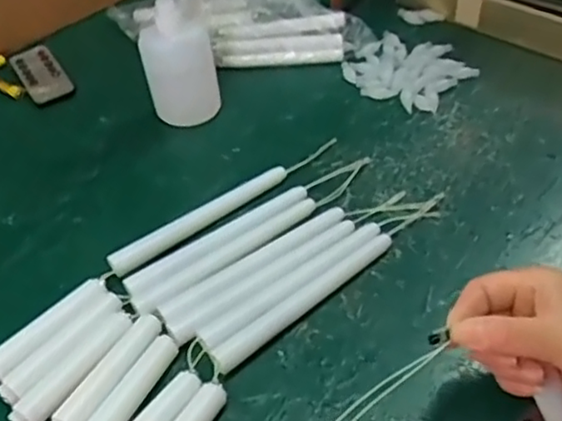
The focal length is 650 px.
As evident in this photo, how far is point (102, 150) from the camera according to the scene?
1.841ft

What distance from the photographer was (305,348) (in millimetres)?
420

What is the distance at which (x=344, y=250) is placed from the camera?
465 millimetres

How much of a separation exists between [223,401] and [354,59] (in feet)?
1.206

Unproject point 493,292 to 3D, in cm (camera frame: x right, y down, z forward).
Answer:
(11.5, 4.4, 34.4)

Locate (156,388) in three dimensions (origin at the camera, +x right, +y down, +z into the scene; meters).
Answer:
(-0.076, 0.110, 0.401)

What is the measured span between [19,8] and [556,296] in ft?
1.844

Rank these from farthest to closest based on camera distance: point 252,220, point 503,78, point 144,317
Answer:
point 503,78 → point 252,220 → point 144,317

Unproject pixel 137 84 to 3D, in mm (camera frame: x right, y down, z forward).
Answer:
(-134, -118, 611)

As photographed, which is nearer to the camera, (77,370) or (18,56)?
(77,370)

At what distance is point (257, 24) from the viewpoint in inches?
24.02

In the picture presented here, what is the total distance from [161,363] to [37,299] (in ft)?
0.377

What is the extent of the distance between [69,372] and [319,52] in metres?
0.370

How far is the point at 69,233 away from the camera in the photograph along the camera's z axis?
19.73 inches

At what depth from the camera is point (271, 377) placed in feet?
1.342

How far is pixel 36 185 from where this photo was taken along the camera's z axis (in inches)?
21.28

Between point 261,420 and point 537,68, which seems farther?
point 537,68

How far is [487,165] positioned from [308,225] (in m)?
0.159

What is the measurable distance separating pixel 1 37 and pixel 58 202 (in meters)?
0.223

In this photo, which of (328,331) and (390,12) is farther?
(390,12)

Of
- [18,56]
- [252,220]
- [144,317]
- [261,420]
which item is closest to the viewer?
[261,420]

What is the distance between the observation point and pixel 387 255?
0.462 meters

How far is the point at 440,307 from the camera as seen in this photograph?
0.436 meters
